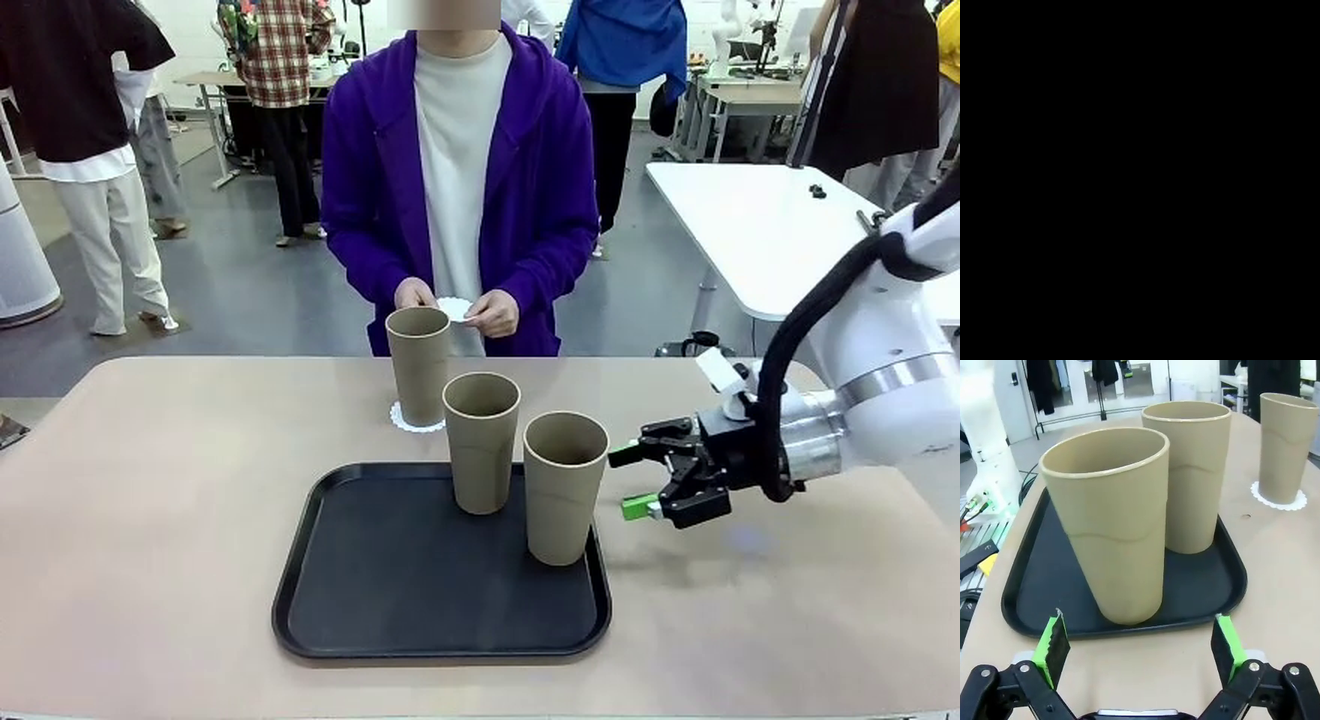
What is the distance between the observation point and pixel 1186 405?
26.5cm

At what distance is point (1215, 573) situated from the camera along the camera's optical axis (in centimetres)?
27.9

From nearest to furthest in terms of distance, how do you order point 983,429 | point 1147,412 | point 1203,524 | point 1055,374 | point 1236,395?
point 1147,412 → point 1203,524 → point 983,429 → point 1236,395 → point 1055,374

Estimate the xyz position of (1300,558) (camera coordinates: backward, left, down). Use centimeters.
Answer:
(-28.9, -19.6, 2.1)

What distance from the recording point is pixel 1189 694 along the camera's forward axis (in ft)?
0.625

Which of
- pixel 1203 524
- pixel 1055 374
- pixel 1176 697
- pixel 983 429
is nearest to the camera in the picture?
pixel 1176 697

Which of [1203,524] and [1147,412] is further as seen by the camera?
[1203,524]

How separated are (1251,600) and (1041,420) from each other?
13.184 ft

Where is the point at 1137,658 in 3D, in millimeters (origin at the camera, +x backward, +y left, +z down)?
(-221, 1, 104)

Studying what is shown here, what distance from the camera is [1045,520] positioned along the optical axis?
39.7 centimetres

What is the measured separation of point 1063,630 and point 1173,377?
409.6 cm

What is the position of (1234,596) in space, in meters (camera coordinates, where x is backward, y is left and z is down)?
(-0.249, -0.093, 0.055)

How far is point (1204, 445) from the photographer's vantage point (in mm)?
216

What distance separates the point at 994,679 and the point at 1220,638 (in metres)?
0.100

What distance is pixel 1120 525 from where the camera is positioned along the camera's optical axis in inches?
6.39

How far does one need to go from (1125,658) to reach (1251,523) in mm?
245

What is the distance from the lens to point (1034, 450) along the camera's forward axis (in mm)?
3114

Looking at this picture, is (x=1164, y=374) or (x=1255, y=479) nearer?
(x=1255, y=479)

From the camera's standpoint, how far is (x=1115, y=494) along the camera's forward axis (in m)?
0.147

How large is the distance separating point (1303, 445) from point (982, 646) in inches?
18.23

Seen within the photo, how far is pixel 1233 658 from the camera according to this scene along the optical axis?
0.316 ft

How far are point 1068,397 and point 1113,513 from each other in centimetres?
392.0

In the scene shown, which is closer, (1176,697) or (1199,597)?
(1176,697)
